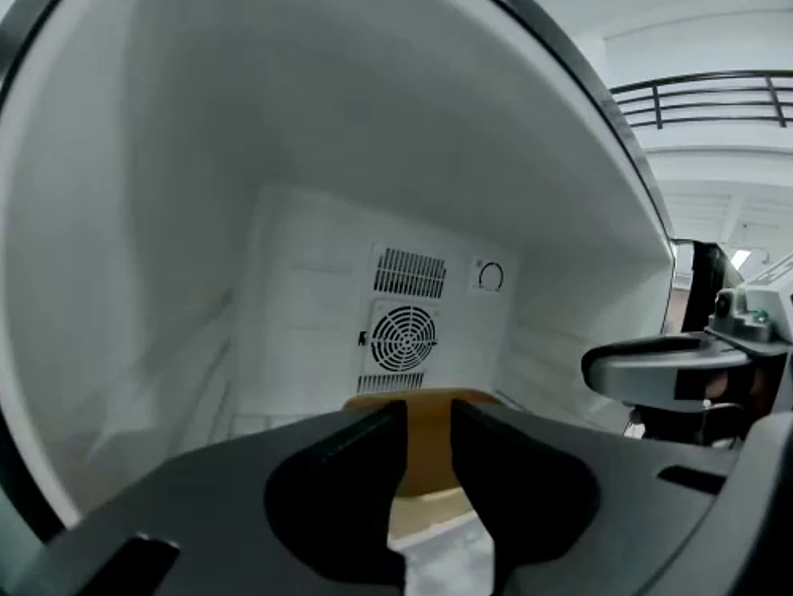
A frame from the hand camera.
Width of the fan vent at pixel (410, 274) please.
Approximately 1.8 in
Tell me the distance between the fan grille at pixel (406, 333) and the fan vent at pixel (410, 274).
Approximately 2.6 in
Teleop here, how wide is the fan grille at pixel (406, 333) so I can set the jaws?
Approximately 3.1 in
